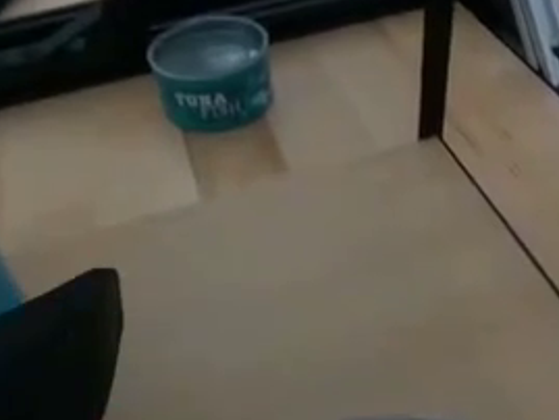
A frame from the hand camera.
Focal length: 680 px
How much farther from the viewer is the flat teal tuna can near (208, 75) than pixel (537, 296)? Use a full sentence.
Along the optical axis, the flat teal tuna can near (208, 75) is offset behind pixel (537, 296) by 0.136m.
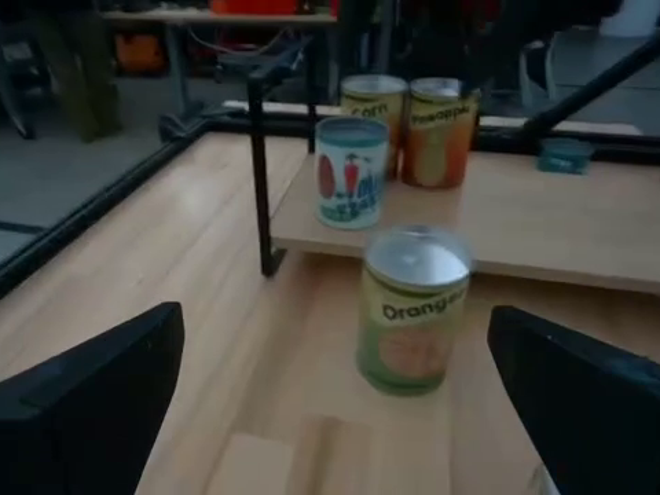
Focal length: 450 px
How much farther from the viewer is pixel (393, 222) than the green can near (415, 310)? Use a full sentence.
Along the optical axis, pixel (393, 222) is offset behind the green can near (415, 310) by 0.154m.
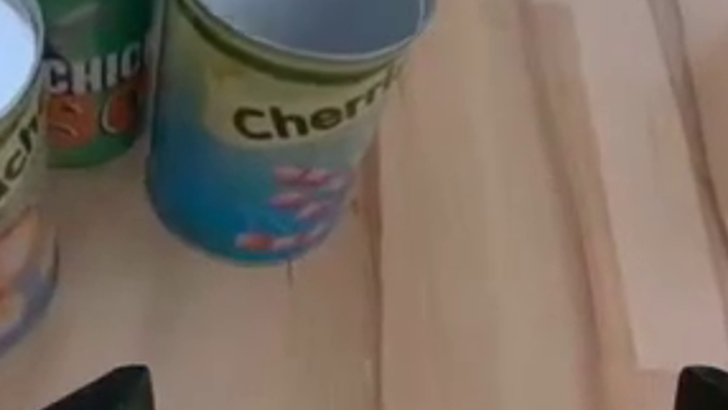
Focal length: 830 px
How much farther from the viewer is pixel (548, 329) than pixel (174, 370)? Use a full sentence.
Along the optical axis, pixel (548, 329) is offset behind pixel (174, 370) by 0.045m.
